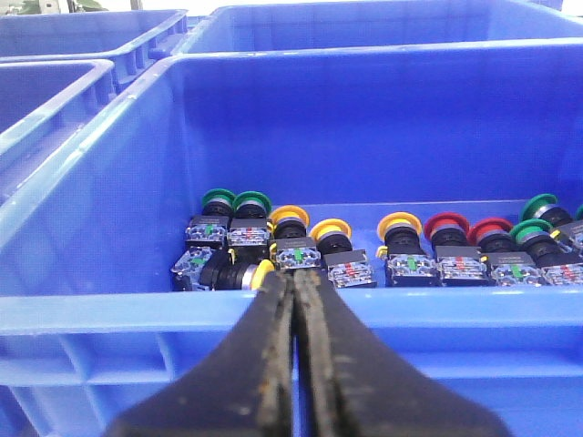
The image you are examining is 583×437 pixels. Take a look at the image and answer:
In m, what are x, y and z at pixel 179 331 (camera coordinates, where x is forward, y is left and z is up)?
(0.145, 0.036, -0.043)

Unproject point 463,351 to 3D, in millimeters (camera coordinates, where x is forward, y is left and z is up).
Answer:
(151, -57, -52)

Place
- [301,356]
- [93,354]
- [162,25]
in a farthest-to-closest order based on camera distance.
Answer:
[162,25]
[93,354]
[301,356]

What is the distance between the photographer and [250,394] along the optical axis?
64 mm

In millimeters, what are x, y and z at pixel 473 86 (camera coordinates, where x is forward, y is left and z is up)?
(409, -165, 101)

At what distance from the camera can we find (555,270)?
33.9 cm

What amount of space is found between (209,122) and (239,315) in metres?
0.31

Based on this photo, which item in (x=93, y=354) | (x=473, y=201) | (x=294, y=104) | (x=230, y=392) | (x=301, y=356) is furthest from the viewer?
(x=473, y=201)

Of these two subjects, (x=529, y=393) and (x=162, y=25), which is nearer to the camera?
(x=529, y=393)

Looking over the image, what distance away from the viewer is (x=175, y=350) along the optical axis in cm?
15.0

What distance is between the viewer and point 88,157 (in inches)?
9.36

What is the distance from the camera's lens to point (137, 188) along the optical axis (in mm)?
300

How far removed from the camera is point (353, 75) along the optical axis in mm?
402

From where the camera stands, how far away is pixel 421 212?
1.508 feet

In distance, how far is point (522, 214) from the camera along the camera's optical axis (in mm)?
418

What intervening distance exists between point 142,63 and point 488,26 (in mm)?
515

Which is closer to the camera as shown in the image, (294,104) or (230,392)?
(230,392)

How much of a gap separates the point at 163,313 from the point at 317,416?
7.8 cm

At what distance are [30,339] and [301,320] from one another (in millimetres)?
102

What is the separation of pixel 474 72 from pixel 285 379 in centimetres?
39.0

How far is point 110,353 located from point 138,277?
14.6 centimetres

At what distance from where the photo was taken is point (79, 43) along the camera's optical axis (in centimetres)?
68.3

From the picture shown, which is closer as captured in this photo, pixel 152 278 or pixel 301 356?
pixel 301 356
